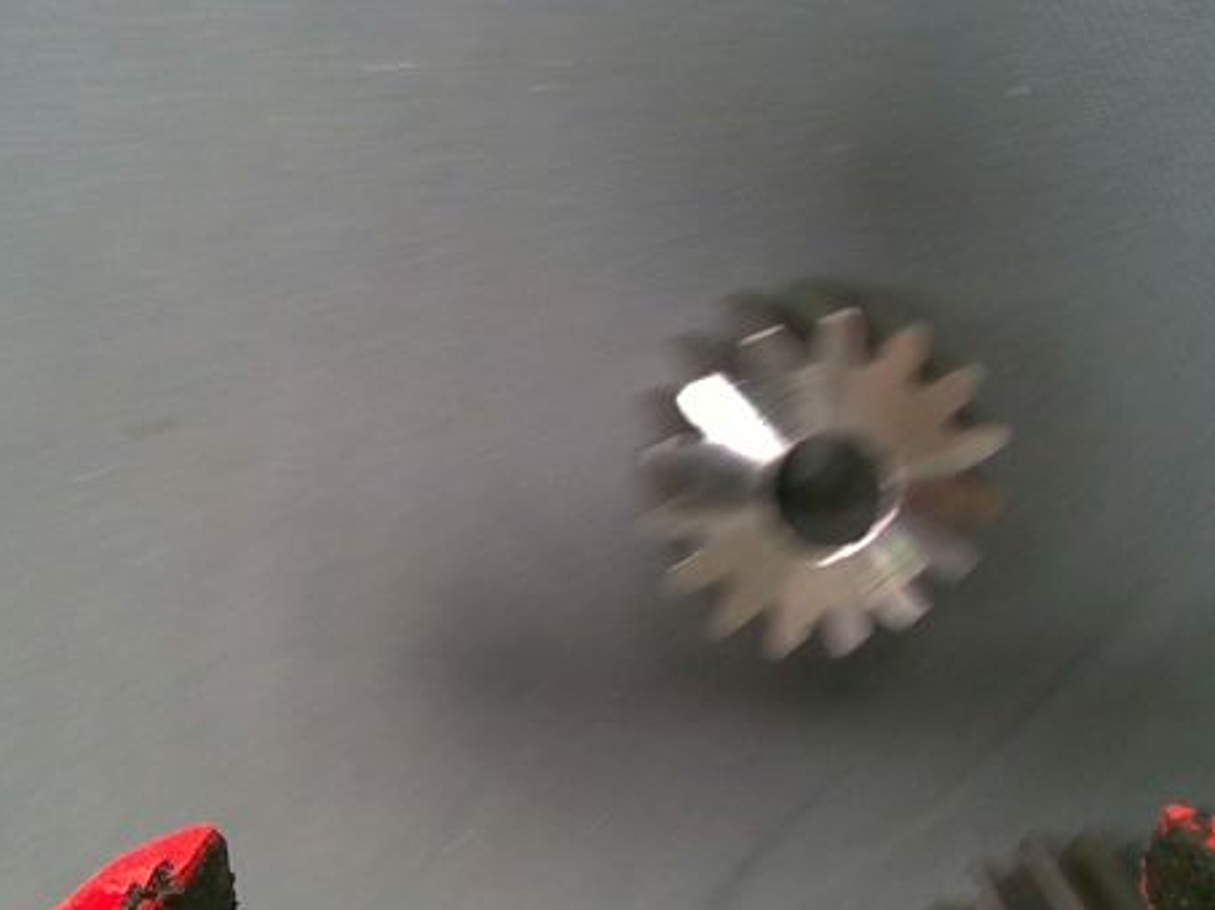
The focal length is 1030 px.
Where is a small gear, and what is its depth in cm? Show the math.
Position in the image: (820, 488)
Endpoints: (678, 545), (967, 419)
Size in pixels = sqrt((967 - 678)**2 + (545 - 419)**2) = 315 px
Actual size ~ 4.2 cm
Distance = focal length * actual size / size in pixels = 1030 * 4.2 / 315 = 13.7 cm
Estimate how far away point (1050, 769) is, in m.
0.17
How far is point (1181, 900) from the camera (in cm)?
9.2
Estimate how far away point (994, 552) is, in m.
0.15
